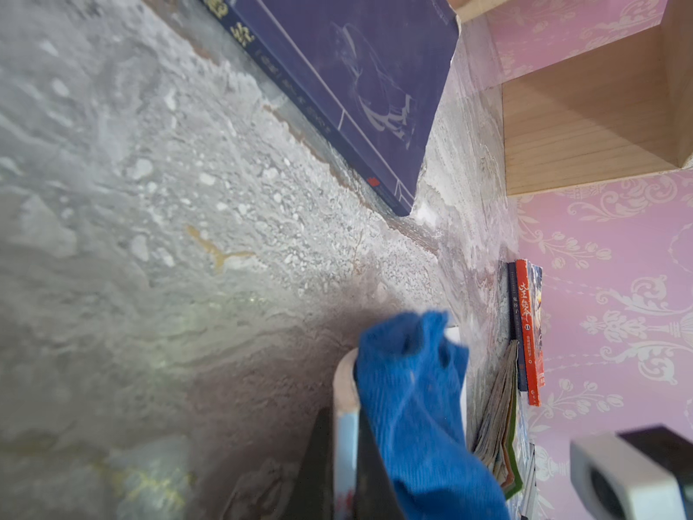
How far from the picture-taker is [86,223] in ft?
0.192

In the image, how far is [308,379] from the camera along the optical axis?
106 mm

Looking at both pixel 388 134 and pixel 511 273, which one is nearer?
pixel 388 134

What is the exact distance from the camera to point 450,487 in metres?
0.097

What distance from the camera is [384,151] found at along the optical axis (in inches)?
5.58

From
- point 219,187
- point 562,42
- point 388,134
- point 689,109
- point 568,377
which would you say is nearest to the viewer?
point 219,187

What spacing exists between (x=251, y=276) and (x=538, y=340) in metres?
0.551

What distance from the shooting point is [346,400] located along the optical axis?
0.083 metres

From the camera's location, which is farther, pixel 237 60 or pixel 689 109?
pixel 689 109

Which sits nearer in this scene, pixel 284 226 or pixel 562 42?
pixel 284 226

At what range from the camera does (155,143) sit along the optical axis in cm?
6.9

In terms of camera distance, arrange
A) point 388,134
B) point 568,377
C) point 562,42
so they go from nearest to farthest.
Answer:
point 388,134, point 562,42, point 568,377

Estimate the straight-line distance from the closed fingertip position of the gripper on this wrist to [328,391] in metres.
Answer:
0.020

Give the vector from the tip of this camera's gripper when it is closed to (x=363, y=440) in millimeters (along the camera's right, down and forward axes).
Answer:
(5, -5, -19)

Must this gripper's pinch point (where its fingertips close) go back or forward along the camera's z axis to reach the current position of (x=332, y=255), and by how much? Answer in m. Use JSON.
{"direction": "forward", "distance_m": 0.025}

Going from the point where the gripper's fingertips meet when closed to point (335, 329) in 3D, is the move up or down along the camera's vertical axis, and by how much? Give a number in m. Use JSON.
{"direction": "up", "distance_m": 0.022}

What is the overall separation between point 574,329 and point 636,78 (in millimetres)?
425

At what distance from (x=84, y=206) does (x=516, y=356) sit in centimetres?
47.5

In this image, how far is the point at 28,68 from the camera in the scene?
0.172ft

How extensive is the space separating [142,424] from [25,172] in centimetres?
5.2

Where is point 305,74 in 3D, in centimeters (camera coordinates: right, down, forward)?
(-1.4, -6.0, 10.1)

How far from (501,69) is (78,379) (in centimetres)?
69.0

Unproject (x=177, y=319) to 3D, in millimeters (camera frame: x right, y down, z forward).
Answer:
(-42, 14, 72)

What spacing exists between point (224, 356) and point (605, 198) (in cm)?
76.1

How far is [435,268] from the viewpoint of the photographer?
0.216 meters

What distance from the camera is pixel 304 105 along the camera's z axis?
106 mm

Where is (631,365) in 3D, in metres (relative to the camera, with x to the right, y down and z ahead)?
(0.533, 0.185, 0.553)
